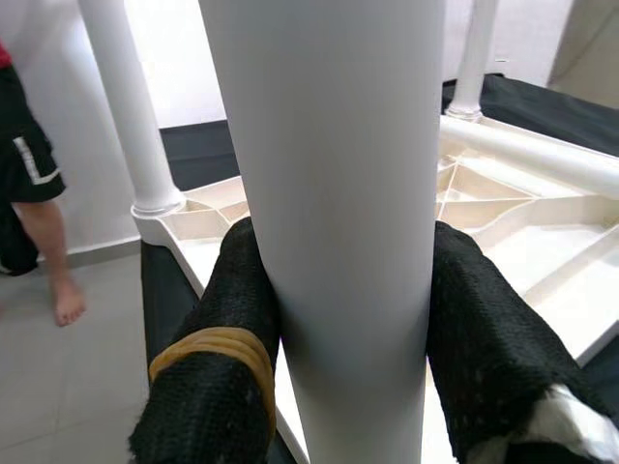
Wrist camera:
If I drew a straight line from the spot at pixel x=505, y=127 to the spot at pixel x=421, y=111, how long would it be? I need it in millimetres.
approx. 537 mm
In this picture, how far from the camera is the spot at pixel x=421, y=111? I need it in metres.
approx. 0.058 m
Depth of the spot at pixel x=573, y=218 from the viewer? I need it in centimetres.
approx. 35.8 cm
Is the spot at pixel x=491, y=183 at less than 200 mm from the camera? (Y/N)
N
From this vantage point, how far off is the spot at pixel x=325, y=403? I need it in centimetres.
approx. 8.1 cm
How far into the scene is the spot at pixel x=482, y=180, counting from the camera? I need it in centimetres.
approx. 40.9 cm
